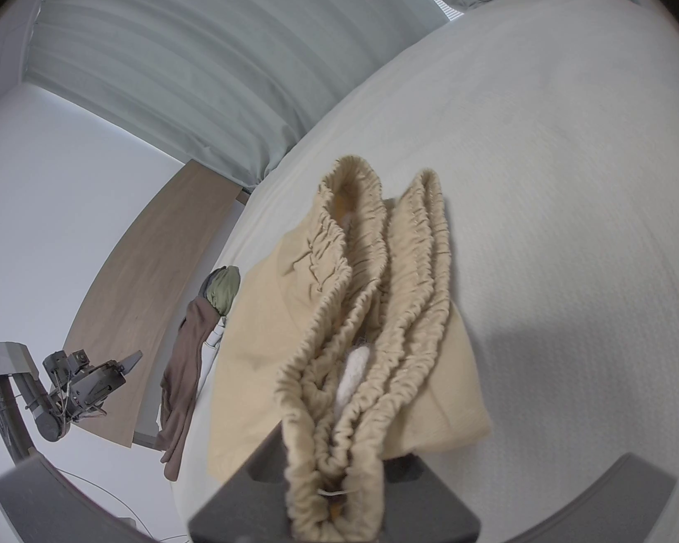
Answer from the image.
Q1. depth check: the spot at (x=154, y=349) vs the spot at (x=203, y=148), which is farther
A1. the spot at (x=203, y=148)

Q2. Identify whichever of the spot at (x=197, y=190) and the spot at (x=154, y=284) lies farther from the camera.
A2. the spot at (x=197, y=190)

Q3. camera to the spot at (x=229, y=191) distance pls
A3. ~121.5 cm

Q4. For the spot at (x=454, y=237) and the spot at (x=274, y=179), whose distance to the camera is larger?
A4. the spot at (x=274, y=179)

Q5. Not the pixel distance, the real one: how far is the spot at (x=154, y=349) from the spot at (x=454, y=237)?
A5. ~104.2 cm

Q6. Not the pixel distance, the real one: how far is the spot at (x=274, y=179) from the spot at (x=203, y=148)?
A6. ~71.0 cm

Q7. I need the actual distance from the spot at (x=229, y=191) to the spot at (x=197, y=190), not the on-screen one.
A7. ~20.2 cm

